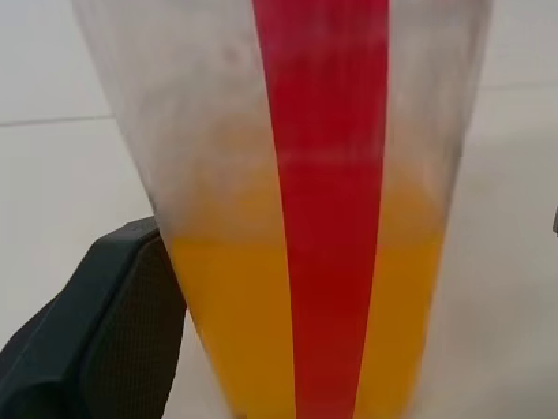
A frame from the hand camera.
> What distance separates the orange drink near (309, 329) from the camera (inches)? Round it.
3
> What is the depth value of the surface at (310, 261) (inches)? Round it.
3
> What's the range from the camera to the surface at (203, 268) (inches)? Round it.
3
> Distance of the surface at (213, 329) from camera < 2 inches?
No.
> Quick sanity check: the surface at (160, 315) more than 2 inches out from the camera?
Yes.
> How much distance separates the camera from the surface at (309, 321) (inches)? Round it.
3
